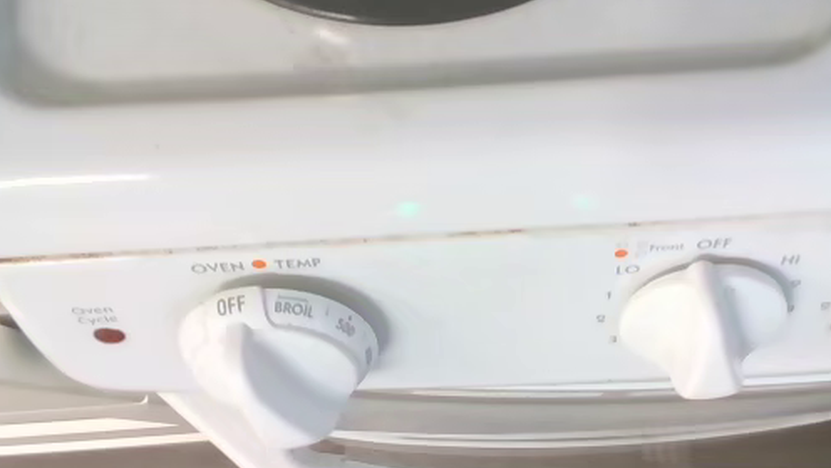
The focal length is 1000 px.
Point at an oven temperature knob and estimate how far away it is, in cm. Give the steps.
Position in the image: (268, 361)
Edges: (200, 305), (347, 401)
Apparent size = √((347 - 200)² + (401 - 305)²) = 176 px
Real size ≈ 5.4 cm
Distance from the camera = focal length × real size / apparent size = 1000 × 5.4 / 176 = 30.7 cm
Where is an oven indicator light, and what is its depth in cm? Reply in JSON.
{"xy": [111, 332], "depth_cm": 31.9}
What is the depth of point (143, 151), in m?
0.27
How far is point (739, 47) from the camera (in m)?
0.27
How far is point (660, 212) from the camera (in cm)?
27.6
